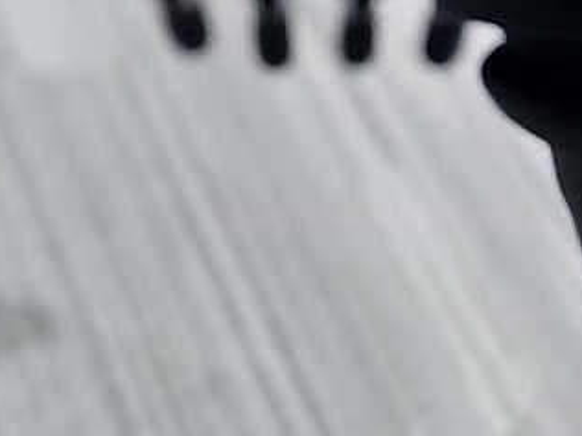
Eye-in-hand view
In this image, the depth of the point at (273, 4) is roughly 14.5 cm.
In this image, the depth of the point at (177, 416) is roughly 37.4 cm.
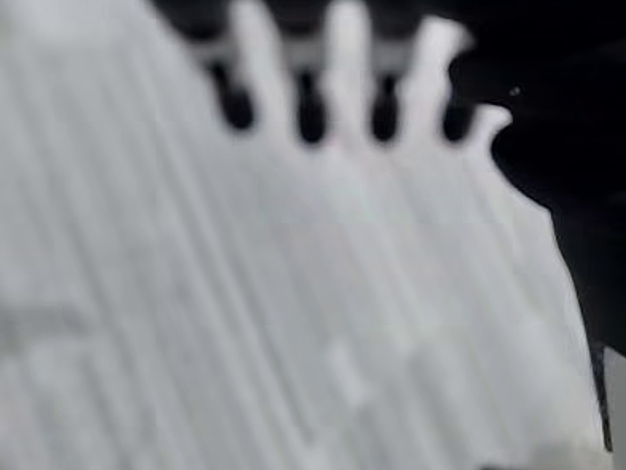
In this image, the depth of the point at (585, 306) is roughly 9.5 cm.
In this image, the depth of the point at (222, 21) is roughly 11.1 cm.
